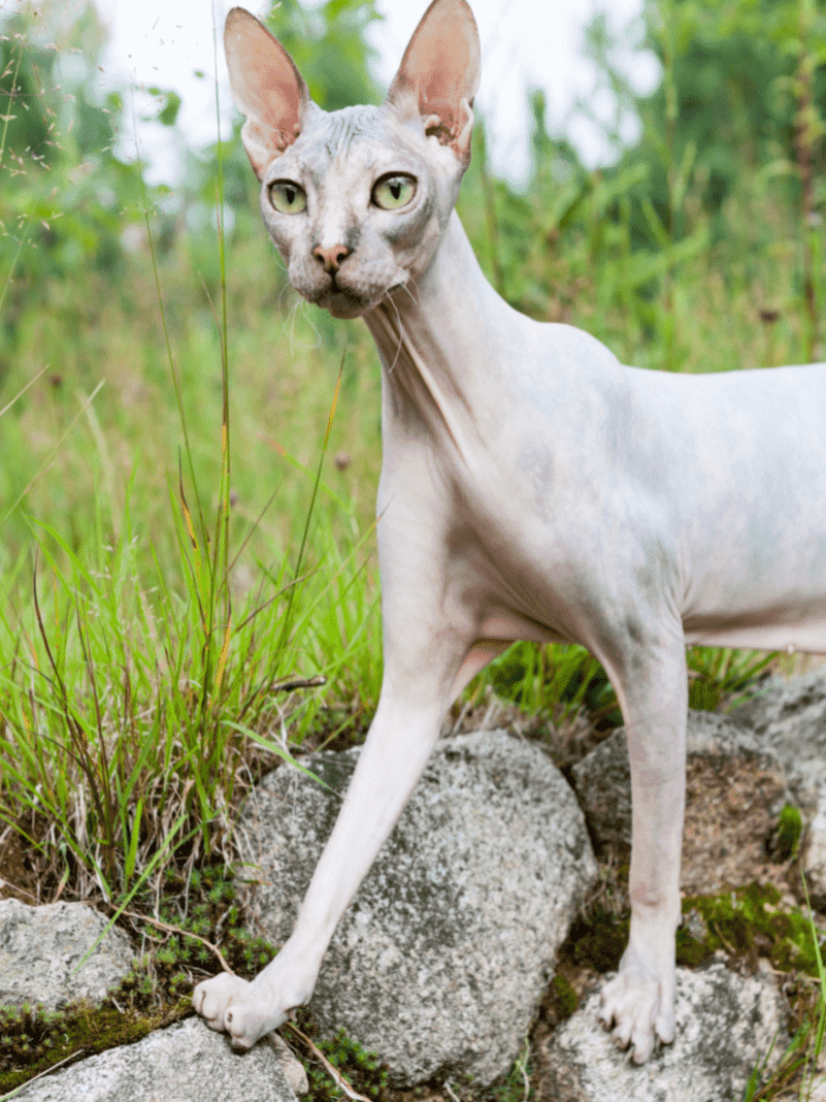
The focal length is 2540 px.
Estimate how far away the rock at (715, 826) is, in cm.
127.8
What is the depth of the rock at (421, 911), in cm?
118.3
